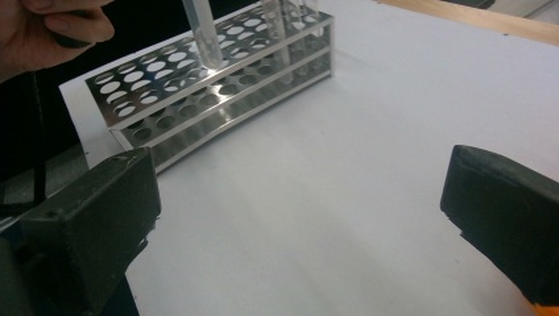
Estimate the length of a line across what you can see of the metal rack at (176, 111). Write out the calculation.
Physical size ≈ 24.1 cm
Opposite edges: (110, 130), (332, 32)
Apparent size = √((332 − 110)² + (130 − 32)²) = 243 px
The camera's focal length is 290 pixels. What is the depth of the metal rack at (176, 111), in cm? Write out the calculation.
Depth = focal length × physical size ÷ apparent size = 290 × 24.1 ÷ 243 = 28.8 cm
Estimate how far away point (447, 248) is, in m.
0.20
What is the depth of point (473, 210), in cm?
7.4
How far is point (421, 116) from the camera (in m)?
0.28
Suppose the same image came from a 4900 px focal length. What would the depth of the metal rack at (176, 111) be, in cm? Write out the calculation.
Depth = focal length × physical size ÷ apparent size = 4900 × 24.1 ÷ 243 = 486.0 cm
